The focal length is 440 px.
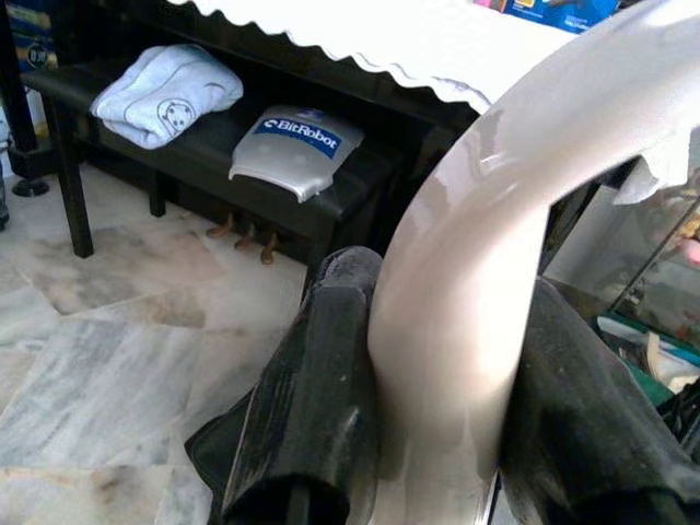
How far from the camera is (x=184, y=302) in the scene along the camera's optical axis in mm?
1050

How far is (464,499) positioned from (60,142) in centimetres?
108.2

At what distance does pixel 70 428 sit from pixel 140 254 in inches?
18.77

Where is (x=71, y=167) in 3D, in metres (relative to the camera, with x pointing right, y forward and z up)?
(-0.608, 0.964, 0.191)

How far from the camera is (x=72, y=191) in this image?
99.2cm

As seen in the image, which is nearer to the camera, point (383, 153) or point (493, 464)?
point (493, 464)

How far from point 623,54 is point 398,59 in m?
0.584

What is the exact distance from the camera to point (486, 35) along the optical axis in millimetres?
554

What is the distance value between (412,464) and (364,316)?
0.078ft

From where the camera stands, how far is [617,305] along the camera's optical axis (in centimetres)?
105.1

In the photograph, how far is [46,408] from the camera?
0.807 meters

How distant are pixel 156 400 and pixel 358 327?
917 millimetres

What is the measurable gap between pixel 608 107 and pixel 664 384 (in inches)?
41.67

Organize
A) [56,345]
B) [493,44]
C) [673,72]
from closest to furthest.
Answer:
[673,72] → [493,44] → [56,345]

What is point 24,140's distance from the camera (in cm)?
120.7

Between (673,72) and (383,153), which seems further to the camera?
(383,153)

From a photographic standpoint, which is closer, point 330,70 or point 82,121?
point 330,70

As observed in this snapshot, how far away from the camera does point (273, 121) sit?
763mm

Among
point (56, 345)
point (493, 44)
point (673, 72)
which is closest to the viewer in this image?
point (673, 72)

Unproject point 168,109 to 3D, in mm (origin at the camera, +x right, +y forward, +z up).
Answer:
(-300, 731, 240)

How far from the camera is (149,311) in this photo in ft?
3.313

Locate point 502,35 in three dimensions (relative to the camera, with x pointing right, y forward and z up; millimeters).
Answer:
(187, 548, 272)

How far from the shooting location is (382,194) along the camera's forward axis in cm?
81.5
